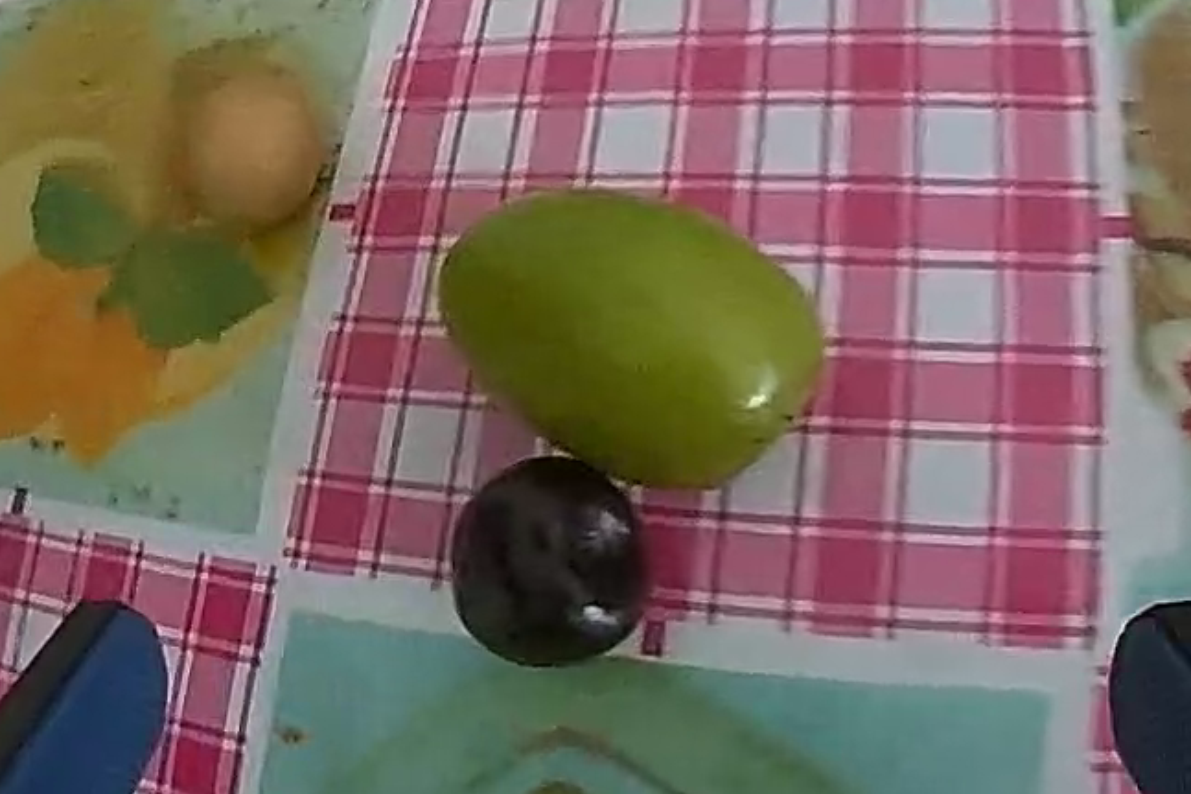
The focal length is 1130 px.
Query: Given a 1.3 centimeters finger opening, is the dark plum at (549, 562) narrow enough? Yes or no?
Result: No.
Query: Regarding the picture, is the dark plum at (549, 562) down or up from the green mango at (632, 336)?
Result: Down.
